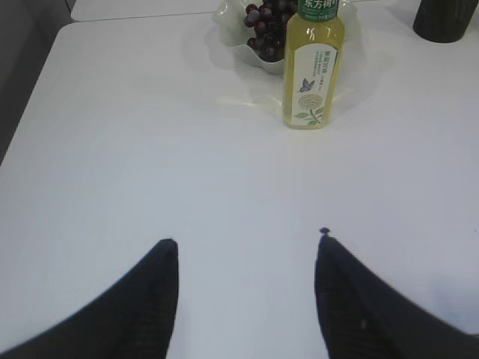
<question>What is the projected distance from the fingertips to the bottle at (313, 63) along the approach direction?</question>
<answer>~31.7 cm</answer>
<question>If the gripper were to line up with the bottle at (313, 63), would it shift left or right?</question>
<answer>Right</answer>
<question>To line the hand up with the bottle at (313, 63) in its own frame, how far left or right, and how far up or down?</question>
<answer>7.7 cm right and 3.4 cm up</answer>
